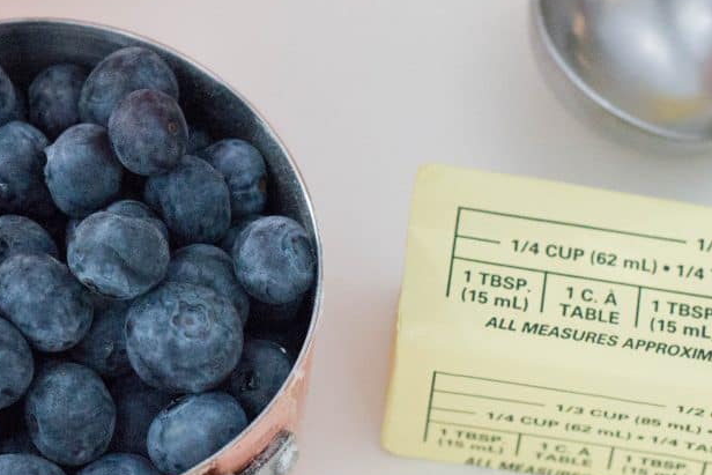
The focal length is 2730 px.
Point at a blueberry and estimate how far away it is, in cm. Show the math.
Location: (184, 338)
Edge pixels: (128, 325), (240, 351)
Apparent size = sqrt((240 - 128)^2 + (351 - 325)^2) = 115 px
True size ≈ 1.7 cm
Depth = focal length * true size / apparent size = 2730 * 1.7 / 115 = 40.4 cm
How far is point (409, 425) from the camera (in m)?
0.44
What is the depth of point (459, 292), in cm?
42.2
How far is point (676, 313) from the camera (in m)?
0.42
